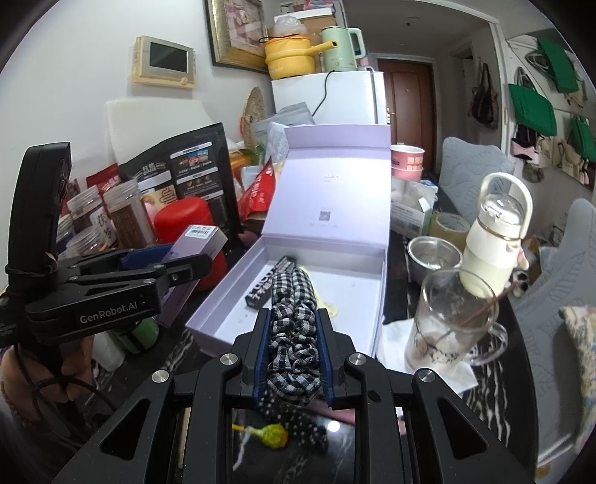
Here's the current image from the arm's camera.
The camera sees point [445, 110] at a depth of 2236 millimetres.
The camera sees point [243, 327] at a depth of 309 millimetres.
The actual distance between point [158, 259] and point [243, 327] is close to 168 millimetres.
